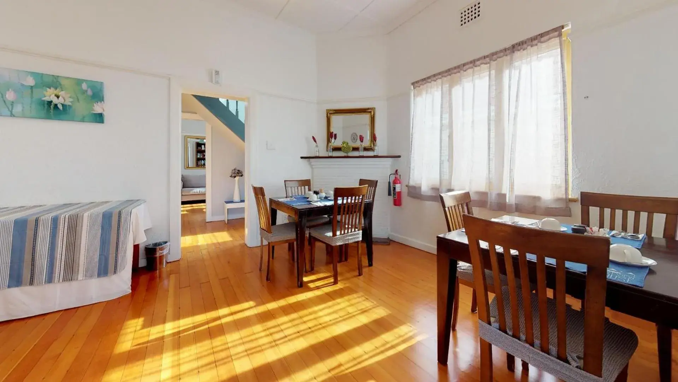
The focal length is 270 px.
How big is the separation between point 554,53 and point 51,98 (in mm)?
4520

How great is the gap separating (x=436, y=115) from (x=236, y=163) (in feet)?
13.9

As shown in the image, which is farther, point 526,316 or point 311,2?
point 311,2

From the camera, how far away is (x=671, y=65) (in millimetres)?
1776

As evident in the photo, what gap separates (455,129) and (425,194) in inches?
32.7

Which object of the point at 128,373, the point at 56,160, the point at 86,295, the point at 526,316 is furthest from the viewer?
the point at 56,160

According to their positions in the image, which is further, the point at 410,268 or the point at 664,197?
the point at 410,268

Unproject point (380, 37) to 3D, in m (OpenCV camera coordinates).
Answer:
(0.62, -2.28, 4.05)

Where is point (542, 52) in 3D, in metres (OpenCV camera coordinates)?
(1.75, -1.19, 2.34)

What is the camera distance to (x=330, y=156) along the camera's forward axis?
13.2 ft

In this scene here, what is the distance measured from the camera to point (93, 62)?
2719 millimetres

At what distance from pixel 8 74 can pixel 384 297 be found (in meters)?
3.82

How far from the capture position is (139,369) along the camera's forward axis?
149 cm

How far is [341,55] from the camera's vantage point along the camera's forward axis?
13.7 ft

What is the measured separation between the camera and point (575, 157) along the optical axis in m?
2.23

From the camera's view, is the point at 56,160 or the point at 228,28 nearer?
the point at 56,160

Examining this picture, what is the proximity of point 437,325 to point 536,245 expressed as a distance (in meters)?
0.88

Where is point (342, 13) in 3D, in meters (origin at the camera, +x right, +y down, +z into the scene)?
(0.05, -2.40, 3.68)

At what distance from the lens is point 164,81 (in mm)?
3084

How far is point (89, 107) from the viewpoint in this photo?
8.90 ft

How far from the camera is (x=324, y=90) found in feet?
13.9

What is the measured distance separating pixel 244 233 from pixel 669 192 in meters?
4.65

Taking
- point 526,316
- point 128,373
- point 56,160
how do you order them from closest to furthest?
point 526,316
point 128,373
point 56,160
